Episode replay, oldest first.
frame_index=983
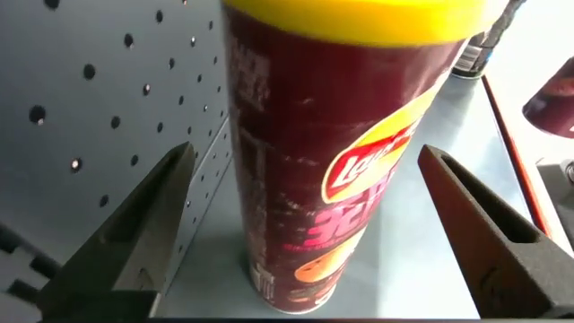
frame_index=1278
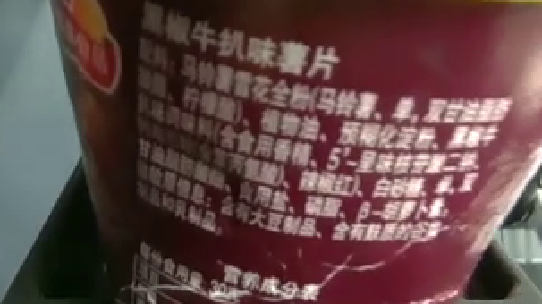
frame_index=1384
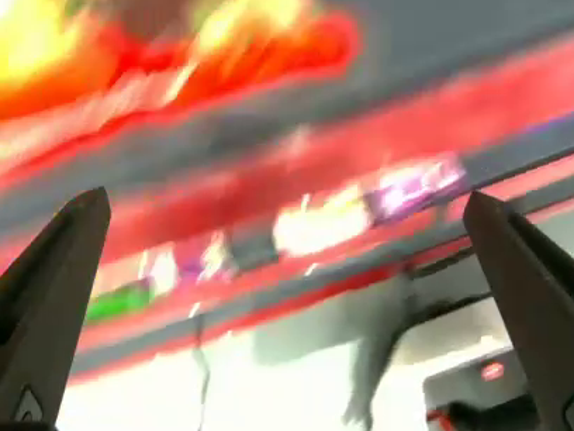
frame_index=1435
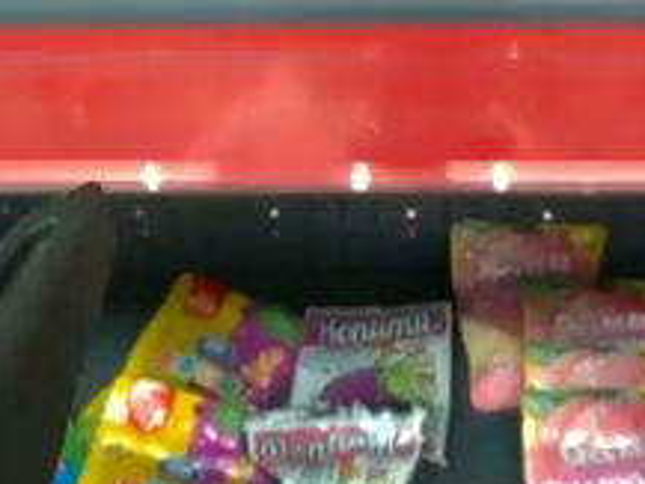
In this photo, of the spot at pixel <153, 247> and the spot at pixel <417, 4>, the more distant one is the spot at pixel <153, 247>.
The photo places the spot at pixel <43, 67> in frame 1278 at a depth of 354 mm.
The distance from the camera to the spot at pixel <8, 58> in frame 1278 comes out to 361 mm.
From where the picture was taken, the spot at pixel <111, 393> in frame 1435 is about 629 mm away.
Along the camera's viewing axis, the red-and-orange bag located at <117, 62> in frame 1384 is 185 mm out.
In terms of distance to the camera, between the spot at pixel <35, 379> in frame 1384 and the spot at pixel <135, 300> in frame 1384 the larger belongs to the spot at pixel <135, 300> in frame 1384.
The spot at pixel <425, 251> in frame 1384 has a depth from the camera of 866 mm.
